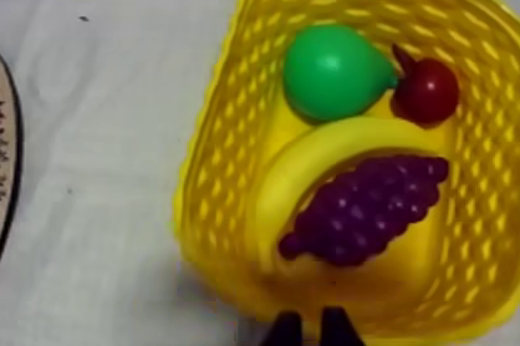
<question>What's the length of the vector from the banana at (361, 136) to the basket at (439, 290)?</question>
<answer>Roughly 10.9 cm in a straight line.</answer>
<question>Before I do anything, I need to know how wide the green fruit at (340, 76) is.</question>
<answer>Probably around 6.4 cm.</answer>
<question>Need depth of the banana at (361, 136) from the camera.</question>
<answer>It's about 30.4 cm away.</answer>
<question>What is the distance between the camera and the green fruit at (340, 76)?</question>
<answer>Approximately 29.2 cm.</answer>
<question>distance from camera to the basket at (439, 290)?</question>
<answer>That's 29.6 cm.</answer>
